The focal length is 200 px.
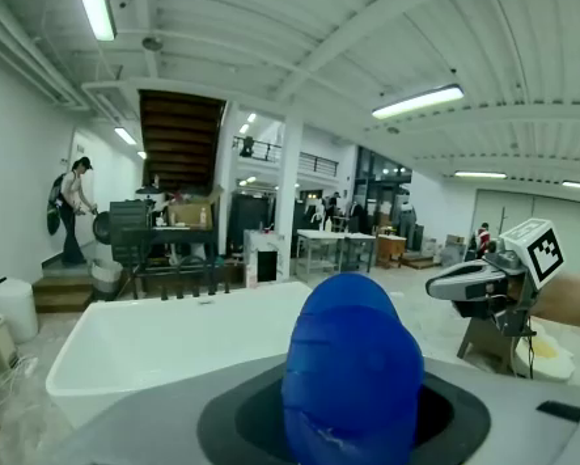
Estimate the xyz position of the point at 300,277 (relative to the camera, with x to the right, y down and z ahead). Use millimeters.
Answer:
(168, 766, 3360)

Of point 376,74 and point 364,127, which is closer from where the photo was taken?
point 376,74

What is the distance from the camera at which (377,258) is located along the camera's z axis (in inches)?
172.52

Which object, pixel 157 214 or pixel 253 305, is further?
pixel 157 214

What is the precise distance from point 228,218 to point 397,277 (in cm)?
342.4

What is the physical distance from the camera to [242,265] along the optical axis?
9.751 ft

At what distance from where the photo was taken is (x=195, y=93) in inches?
98.20

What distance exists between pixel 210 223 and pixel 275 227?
1.006 metres

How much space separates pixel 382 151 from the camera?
3871mm

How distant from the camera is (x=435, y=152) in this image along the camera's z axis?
3.564 metres

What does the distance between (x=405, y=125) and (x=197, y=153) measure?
3.822 metres

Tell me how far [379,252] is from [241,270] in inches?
123.82

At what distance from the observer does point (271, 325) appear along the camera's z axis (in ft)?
3.438

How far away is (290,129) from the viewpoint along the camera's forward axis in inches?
116.45

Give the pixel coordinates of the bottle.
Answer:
[354, 396]

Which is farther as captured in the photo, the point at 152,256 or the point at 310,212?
the point at 310,212

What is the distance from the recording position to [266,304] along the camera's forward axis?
1.258 metres

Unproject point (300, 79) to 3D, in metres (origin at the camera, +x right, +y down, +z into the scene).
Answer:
(0.043, -1.814, 2.082)
